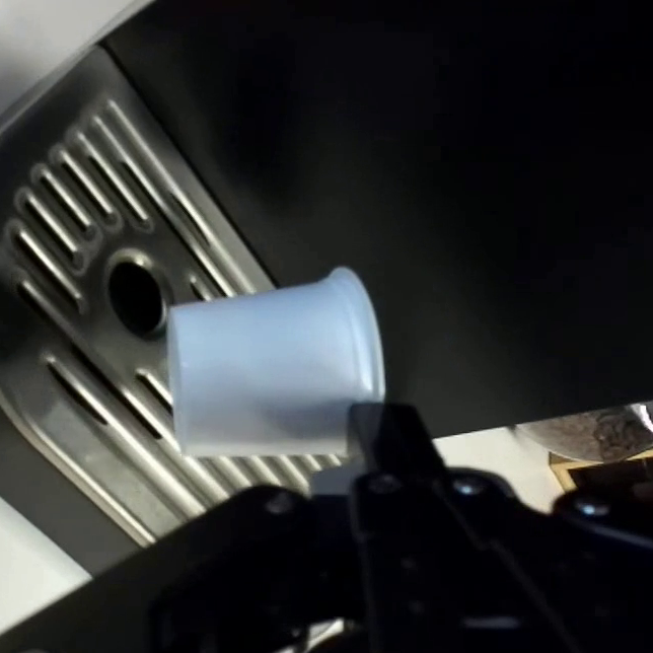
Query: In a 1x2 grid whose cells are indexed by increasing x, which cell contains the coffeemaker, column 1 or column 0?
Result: column 0
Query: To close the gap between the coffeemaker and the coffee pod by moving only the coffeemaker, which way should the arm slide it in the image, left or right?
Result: right
